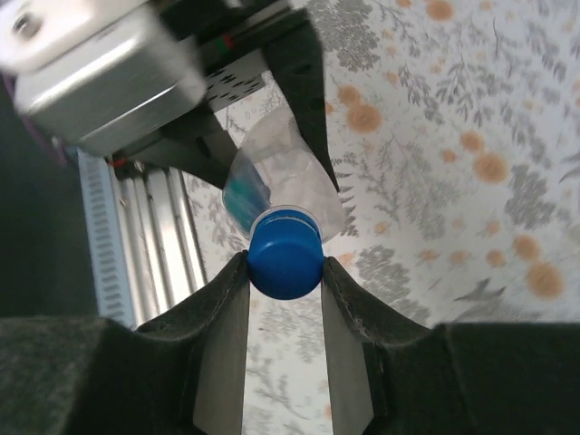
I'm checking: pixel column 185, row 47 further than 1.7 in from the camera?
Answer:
yep
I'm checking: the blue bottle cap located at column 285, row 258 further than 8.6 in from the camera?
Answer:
nope
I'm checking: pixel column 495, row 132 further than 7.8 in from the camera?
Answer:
yep
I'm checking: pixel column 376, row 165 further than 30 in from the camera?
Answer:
nope
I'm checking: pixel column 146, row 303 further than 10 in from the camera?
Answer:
yep
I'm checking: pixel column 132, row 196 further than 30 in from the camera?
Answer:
nope
